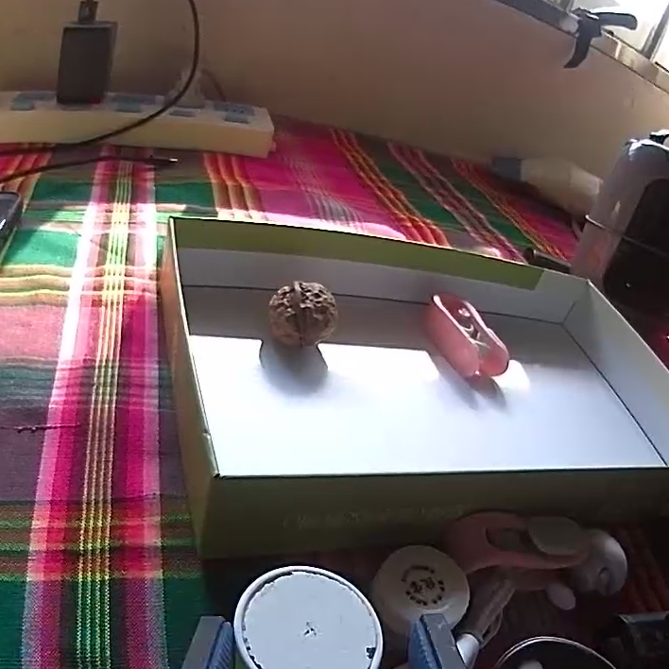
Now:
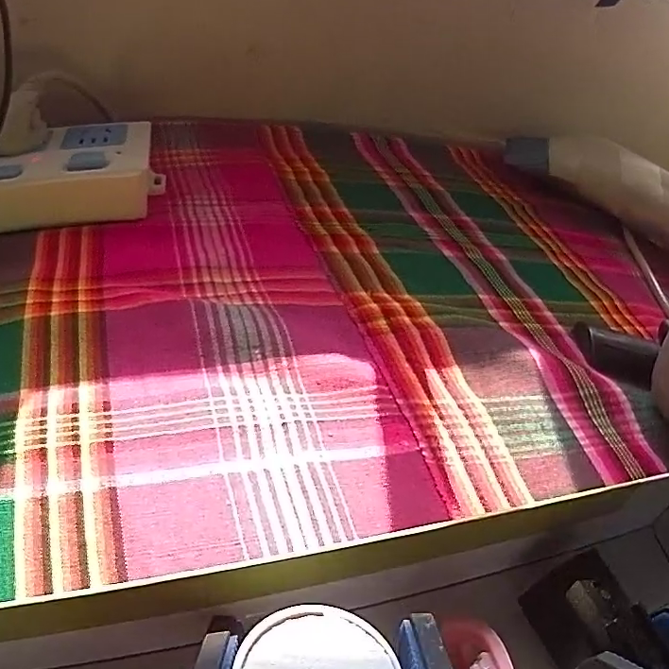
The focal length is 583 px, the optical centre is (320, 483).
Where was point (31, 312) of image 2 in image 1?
[215, 180]
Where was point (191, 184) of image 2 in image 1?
[290, 149]
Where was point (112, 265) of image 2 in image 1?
[253, 173]
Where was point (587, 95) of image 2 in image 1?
[554, 132]
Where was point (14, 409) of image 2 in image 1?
[215, 212]
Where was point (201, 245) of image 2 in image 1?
[304, 176]
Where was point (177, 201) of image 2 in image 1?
[283, 155]
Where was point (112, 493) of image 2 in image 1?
hidden
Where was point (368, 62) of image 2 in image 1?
[402, 96]
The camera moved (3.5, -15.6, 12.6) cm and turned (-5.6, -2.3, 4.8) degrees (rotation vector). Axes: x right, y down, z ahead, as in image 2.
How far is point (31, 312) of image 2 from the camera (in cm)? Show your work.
Match in image 1: (215, 180)
Lens distortion: too large to triangulate
Depth: about 19.2 cm
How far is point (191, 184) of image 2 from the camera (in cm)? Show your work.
Match in image 1: (290, 149)
Lens distortion: too large to triangulate
Depth: about 27.2 cm
